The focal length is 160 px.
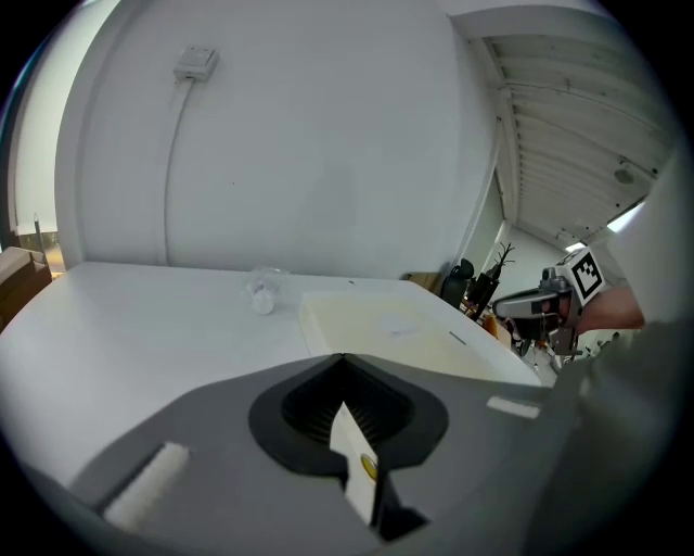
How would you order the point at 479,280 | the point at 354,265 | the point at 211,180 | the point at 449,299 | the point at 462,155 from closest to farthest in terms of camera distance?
the point at 211,180, the point at 354,265, the point at 462,155, the point at 449,299, the point at 479,280

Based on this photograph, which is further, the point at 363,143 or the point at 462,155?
the point at 462,155

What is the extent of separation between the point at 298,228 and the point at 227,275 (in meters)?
0.24

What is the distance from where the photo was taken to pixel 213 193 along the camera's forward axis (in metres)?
0.30

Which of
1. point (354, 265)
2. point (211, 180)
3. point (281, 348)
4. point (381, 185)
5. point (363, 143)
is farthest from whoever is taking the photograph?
point (354, 265)

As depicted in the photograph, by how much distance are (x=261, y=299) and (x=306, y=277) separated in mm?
186

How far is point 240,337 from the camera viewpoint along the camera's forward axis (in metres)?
0.20

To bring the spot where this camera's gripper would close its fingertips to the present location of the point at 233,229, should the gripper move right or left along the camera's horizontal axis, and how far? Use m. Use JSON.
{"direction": "left", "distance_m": 0.297}

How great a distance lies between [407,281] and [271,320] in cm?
55.6

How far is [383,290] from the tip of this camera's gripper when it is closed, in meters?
0.41

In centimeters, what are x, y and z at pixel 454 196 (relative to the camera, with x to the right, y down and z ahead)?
(71.4, -52.8, 89.6)

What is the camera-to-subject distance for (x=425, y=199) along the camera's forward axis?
0.73 metres

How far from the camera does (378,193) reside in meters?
0.56

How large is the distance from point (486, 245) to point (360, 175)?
348.2cm

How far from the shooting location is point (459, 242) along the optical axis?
4.185ft

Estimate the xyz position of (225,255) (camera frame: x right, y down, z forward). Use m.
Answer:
(-0.324, -0.055, 0.380)

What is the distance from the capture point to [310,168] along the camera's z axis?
39.7cm

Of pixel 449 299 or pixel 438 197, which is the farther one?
pixel 449 299

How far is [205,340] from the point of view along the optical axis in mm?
174

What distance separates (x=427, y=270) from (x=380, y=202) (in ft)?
2.39

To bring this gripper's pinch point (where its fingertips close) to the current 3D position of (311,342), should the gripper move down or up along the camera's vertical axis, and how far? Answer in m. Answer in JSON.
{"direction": "down", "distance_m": 0.044}

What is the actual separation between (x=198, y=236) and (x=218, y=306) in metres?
0.23

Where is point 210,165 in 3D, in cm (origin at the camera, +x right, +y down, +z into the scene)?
(-30.7, -25.3, 26.7)

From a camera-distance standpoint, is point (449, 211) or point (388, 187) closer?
point (388, 187)

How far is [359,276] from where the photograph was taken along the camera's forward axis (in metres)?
0.70

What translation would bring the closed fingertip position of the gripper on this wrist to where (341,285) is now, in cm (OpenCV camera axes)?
(-2.2, -2.9, 35.0)

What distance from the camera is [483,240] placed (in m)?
2.35
